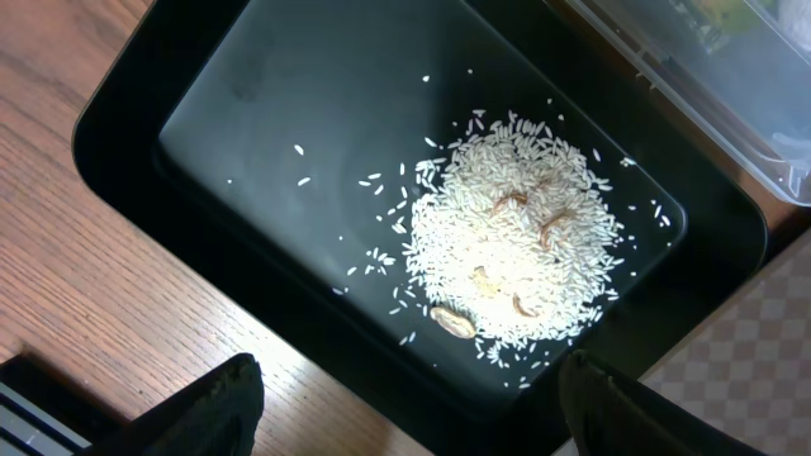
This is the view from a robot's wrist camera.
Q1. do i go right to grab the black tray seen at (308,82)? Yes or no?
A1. no

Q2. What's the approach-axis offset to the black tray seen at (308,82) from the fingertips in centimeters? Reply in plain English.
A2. The black tray seen at (308,82): 14.8 centimetres.

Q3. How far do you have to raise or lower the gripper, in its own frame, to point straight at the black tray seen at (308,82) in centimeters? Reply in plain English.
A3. A correction of 4.7 centimetres up.

